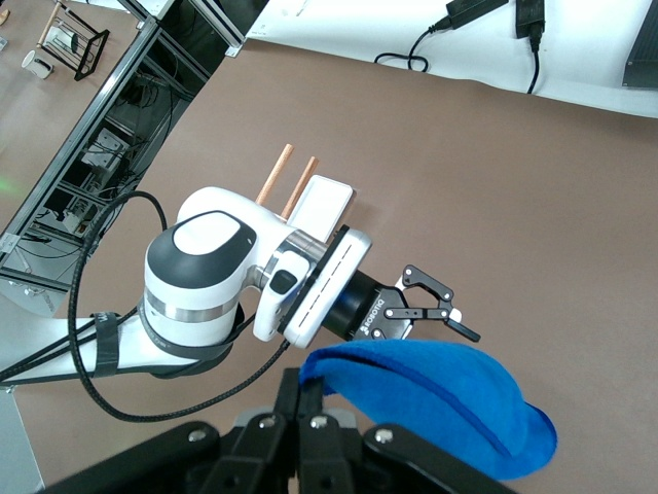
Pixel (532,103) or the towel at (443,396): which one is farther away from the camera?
pixel (532,103)
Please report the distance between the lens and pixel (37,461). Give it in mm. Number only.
954
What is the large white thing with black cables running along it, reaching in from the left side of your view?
It is a robot arm with a gripper on its end.
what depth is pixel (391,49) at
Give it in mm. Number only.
864
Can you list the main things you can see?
Robot arm, blue cloth item, mug, dark rack, cables, tabletop
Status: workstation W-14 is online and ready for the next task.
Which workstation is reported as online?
W-14
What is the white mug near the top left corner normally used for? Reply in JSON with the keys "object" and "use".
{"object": "white mug", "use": "holding drinks"}
